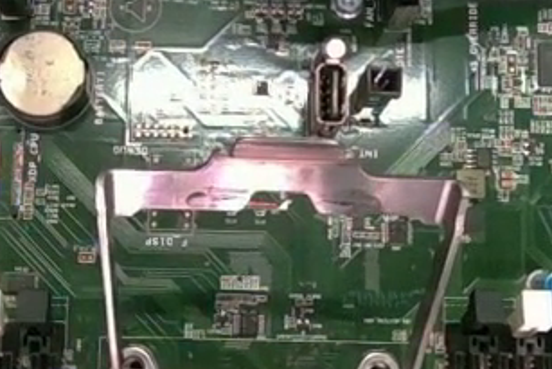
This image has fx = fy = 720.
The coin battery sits 161 millimetres from the camera.
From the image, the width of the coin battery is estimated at 21 millimetres.
